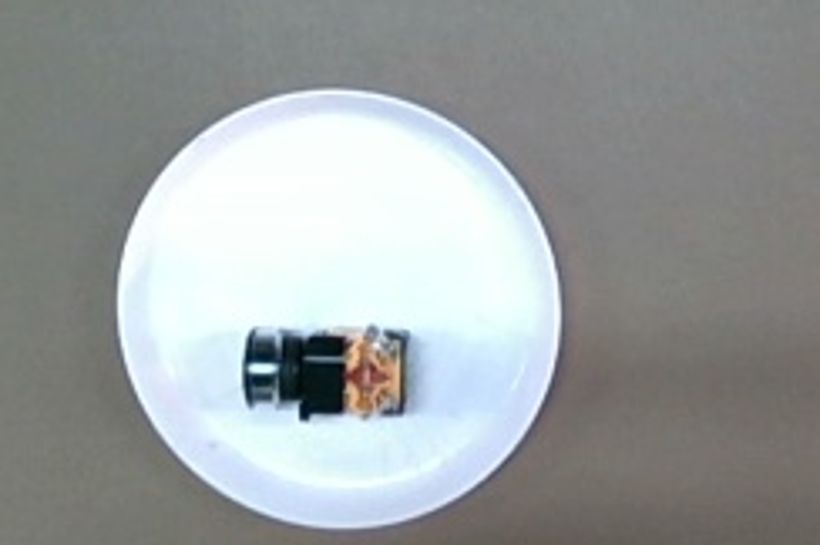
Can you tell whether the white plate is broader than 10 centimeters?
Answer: Yes
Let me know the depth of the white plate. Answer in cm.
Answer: 54.3
